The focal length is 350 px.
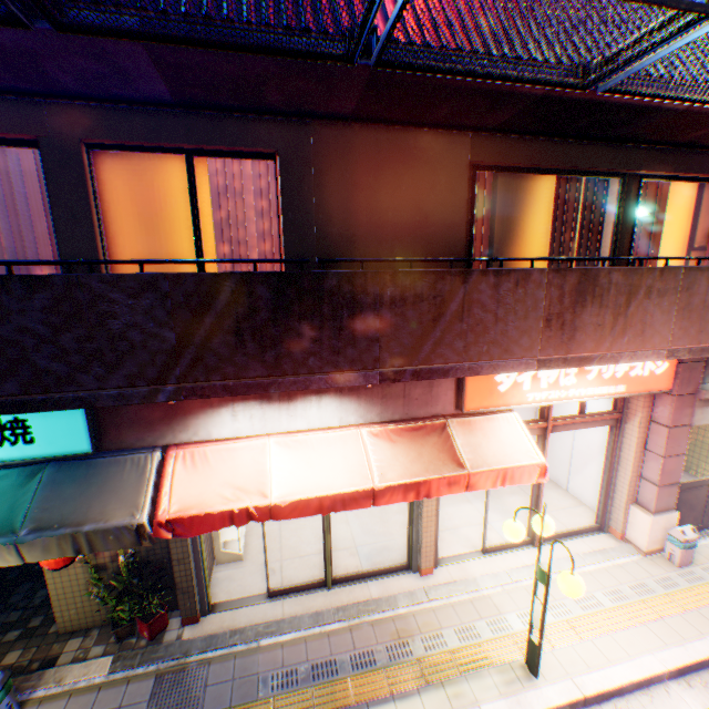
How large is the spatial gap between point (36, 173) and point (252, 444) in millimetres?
4138

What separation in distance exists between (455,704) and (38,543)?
5316mm

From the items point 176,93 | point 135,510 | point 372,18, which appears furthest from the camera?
point 135,510

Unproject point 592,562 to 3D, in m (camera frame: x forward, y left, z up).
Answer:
(6.69, -4.49, -3.92)

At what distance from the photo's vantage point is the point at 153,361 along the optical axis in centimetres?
334

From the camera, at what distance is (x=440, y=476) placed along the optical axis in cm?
472

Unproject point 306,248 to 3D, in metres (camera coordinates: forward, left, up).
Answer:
(4.71, 0.64, 1.41)

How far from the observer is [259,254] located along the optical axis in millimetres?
4914

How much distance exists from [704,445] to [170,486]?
1236 centimetres

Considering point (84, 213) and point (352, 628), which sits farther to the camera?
point (352, 628)

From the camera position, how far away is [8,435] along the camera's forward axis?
4102 mm

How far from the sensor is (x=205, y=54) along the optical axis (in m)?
3.14

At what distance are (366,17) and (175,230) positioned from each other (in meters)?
3.33

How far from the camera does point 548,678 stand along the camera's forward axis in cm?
480

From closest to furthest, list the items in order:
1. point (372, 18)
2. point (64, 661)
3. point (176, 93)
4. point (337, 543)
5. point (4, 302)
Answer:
1. point (372, 18)
2. point (4, 302)
3. point (176, 93)
4. point (64, 661)
5. point (337, 543)

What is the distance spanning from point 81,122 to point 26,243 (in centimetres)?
159

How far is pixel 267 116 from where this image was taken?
4258mm

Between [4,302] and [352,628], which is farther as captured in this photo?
[352,628]

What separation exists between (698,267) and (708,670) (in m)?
5.66

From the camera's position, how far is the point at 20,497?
403 centimetres

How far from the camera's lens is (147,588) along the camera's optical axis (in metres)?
5.69

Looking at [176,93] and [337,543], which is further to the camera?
[337,543]

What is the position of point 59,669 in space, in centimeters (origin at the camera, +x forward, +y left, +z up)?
(496, 413, -441)
